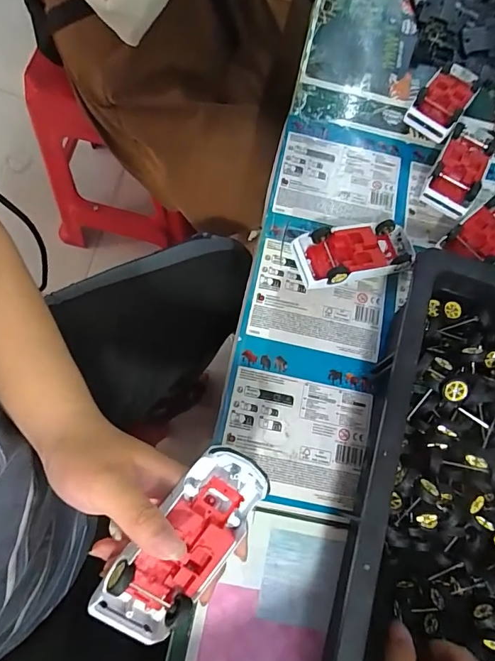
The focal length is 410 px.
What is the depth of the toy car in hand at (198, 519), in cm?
27.8
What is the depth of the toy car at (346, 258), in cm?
42.3
